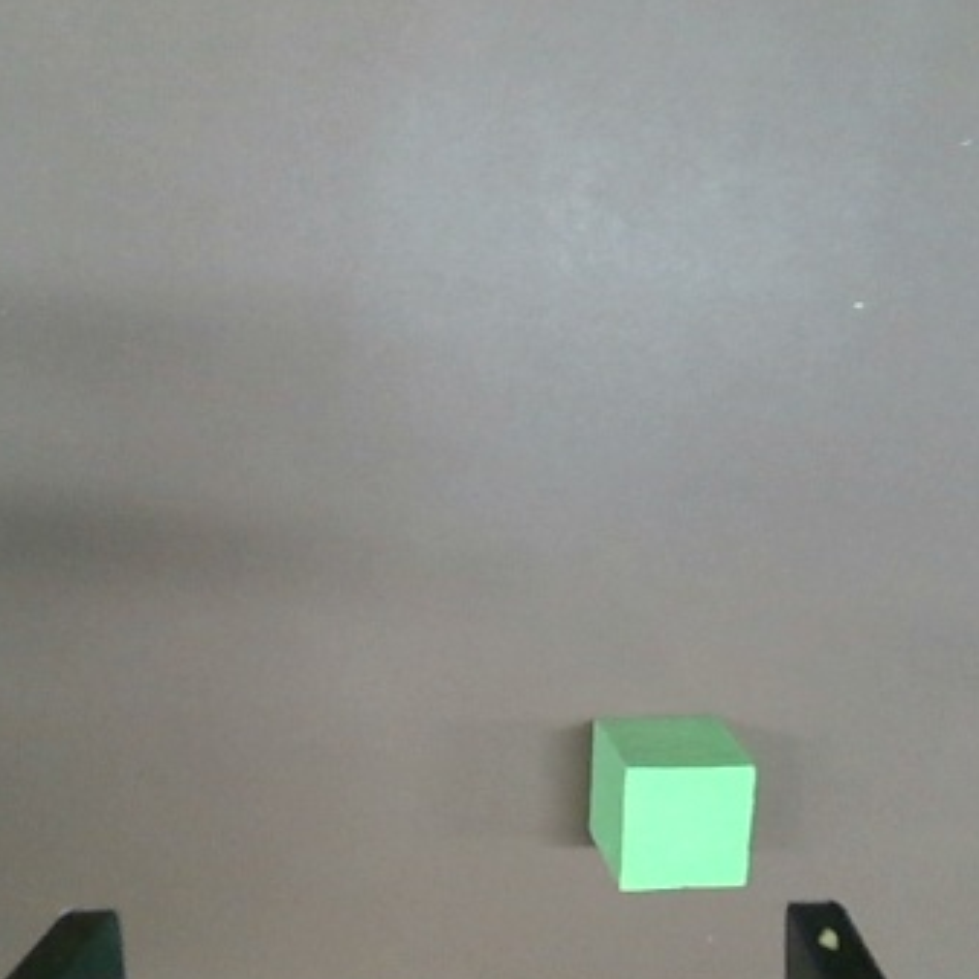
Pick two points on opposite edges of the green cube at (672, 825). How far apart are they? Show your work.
Actual span ≈ 7.6 cm
Endpoints: (672, 718), (672, 887)
Span in pixels = 887 - 718 = 169 px
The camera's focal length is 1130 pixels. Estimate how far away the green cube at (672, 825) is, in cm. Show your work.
Distance from the camera = focal length · actual span / span in pixels = 1130 · 7.6 / 169 = 50.8 cm
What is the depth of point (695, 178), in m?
0.495
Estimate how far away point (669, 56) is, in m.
0.483
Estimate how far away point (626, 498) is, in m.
0.522
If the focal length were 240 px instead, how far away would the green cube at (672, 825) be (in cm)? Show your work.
Distance from the camera = focal length · actual span / span in pixels = 240 · 7.6 / 169 = 10.8 cm
